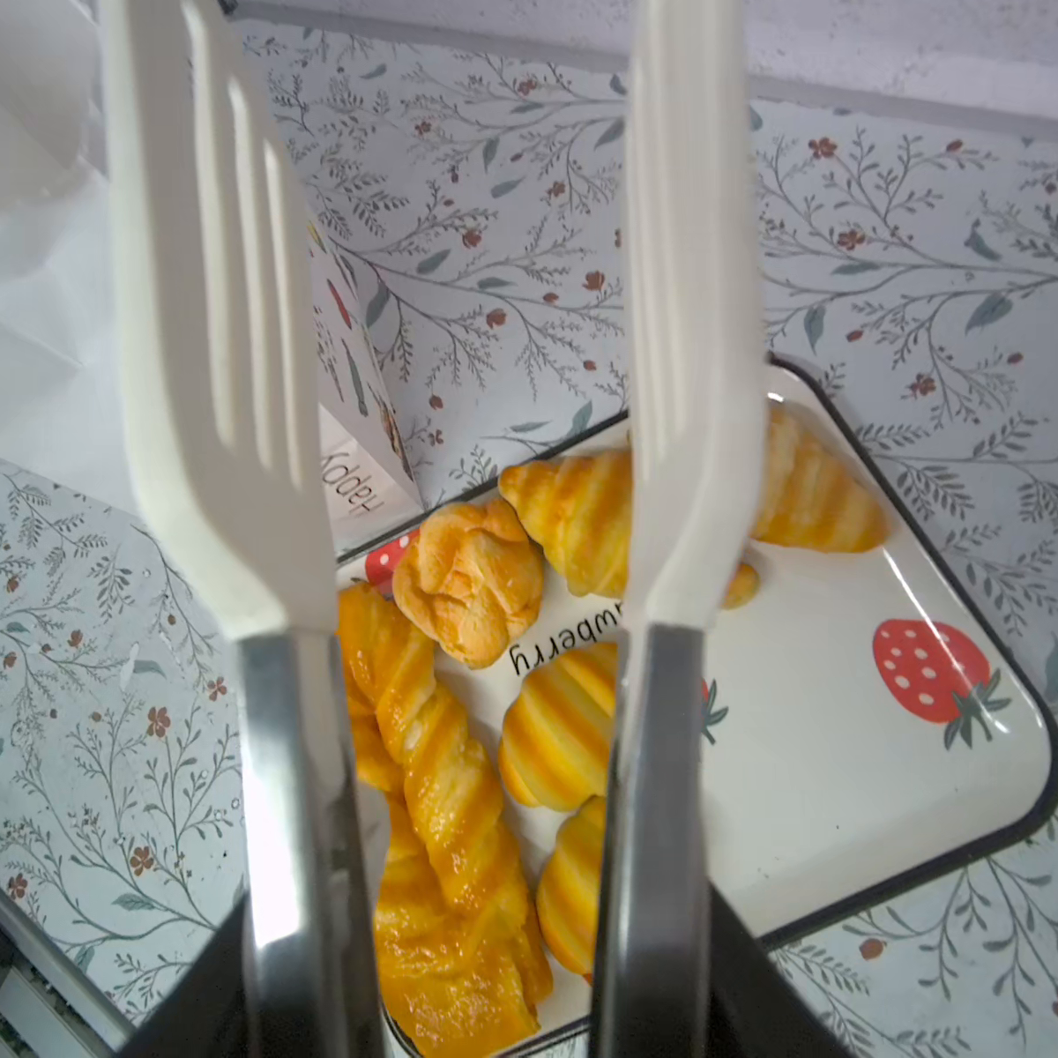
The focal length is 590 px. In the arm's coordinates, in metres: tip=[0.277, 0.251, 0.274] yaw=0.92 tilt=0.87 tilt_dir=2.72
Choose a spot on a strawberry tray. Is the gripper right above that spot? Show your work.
Strawberry tray: at (880, 778)
Going straight down, the gripper lands at: (591, 793)
Offset right in the image: about 0.141 m
Offset up in the image: about 0.004 m
Image right, in the arm's axes = (cos(yaw), sin(yaw)) = (cos(0.92), sin(0.92)) = (0.606, 0.796)
Image up, in the arm's axes = (-sin(yaw), cos(yaw)) = (-0.796, 0.606)
Move = offset right * image right + offset up * image up = 0.141 * (0.606, 0.796) + 0.004 * (-0.796, 0.606) = (0.082, 0.115) m
Target = tip + move = (0.277, 0.251) + (0.082, 0.115) = (0.359, 0.366) m
Distance to move = sqrt(0.082^2 + 0.115^2) = 0.141 m
Lined up (within 0.02 m)? 0.141 >= 0.02, so no
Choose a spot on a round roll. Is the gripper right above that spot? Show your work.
Round roll: at (468, 578)
Going straight down, the gripper lands at: (591, 793)
Offset right in the image: about -0.061 m
Offset up in the image: about 0.105 m
Image right, in the arm's axes = (cos(yaw), sin(yaw)) = (cos(0.92), sin(0.92)) = (0.606, 0.796)
Image up, in the arm's axes = (-sin(yaw), cos(yaw)) = (-0.796, 0.606)
Move = offset right * image right + offset up * image up = -0.061 * (0.606, 0.796) + 0.105 * (-0.796, 0.606) = (-0.121, 0.015) m
Target = tip + move = (0.277, 0.251) + (-0.121, 0.015) = (0.156, 0.266) m
Distance to move = sqrt((-0.121)^2 + 0.015^2) = 0.122 m
Lined up (within 0.02 m)? 0.122 >= 0.02, so no
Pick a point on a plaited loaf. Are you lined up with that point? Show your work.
Plaited loaf: at (448, 825)
Going straight down, the gripper lands at: (591, 793)
Offset right in the image: about -0.073 m
Offset up in the image: about -0.015 m
Image right, in the arm's axes = (cos(yaw), sin(yaw)) = (cos(0.92), sin(0.92)) = (0.606, 0.796)
Image up, in the arm's axes = (-sin(yaw), cos(yaw)) = (-0.796, 0.606)
Move = offset right * image right + offset up * image up = -0.073 * (0.606, 0.796) + (-0.015) * (-0.796, 0.606) = (-0.032, -0.067) m
Target = tip + move = (0.277, 0.251) + (-0.032, -0.067) = (0.245, 0.184) m
Distance to move = sqrt((-0.032)^2 + (-0.067)^2) = 0.074 m
Lined up (within 0.02 m)? 0.074 >= 0.02, so no
